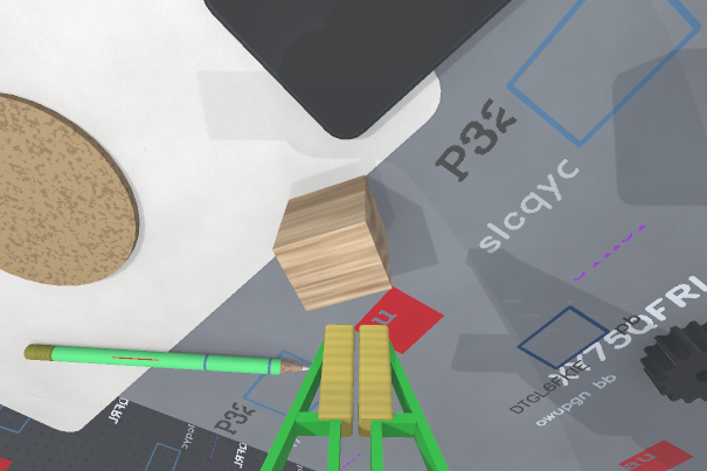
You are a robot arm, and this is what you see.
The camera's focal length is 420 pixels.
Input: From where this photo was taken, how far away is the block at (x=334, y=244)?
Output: 14.1 cm
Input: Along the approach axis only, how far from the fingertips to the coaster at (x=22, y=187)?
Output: 8.1 cm
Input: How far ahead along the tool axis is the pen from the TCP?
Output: 6.7 cm
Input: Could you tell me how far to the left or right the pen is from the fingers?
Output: left by 10.3 cm
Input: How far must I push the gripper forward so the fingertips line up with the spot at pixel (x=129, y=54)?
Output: 9.0 cm
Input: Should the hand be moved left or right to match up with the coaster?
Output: left
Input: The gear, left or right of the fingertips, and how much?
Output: right by 16.4 cm
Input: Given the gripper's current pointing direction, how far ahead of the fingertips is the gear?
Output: 5.9 cm
